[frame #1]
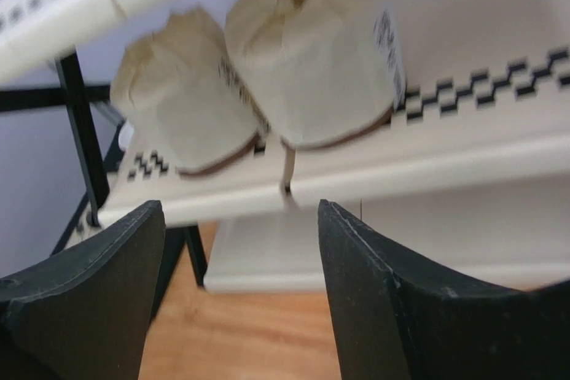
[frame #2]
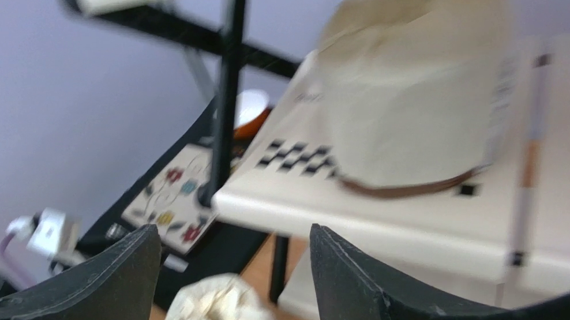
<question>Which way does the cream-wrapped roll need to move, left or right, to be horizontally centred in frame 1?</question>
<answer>right</answer>
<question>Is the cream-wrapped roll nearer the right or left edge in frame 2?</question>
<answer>right</answer>
